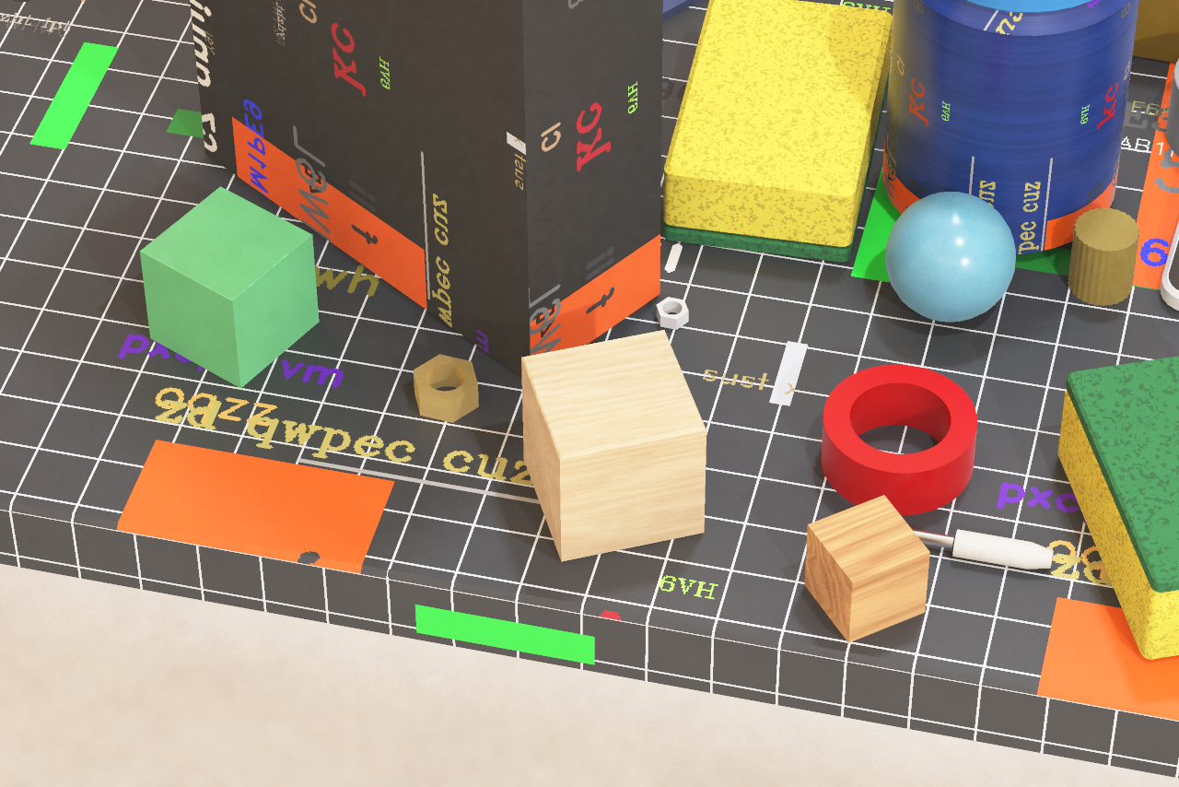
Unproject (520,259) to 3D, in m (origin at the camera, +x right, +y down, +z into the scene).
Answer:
(-0.022, -0.042, 1.181)

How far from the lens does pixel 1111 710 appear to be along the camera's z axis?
112.0cm

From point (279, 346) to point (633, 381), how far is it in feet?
0.449

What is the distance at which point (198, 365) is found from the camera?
4.016ft

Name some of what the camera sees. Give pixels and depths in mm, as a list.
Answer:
- cap (1103, 256): 1227 mm

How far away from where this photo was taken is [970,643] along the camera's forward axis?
1.136m

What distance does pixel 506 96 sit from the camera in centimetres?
113.8

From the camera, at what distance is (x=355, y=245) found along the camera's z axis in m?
1.254

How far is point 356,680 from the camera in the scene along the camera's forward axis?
206.4 cm

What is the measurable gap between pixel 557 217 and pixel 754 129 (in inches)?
4.27

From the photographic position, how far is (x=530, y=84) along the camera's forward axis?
113.0 cm

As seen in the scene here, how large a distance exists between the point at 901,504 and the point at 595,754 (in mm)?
875

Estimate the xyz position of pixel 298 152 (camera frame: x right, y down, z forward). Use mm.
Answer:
(-97, -81, 1250)

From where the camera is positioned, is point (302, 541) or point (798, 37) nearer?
point (302, 541)

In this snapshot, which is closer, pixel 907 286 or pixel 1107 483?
pixel 1107 483

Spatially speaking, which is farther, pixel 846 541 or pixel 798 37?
pixel 798 37

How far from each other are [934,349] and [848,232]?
0.170 feet

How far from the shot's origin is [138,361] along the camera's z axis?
1226mm
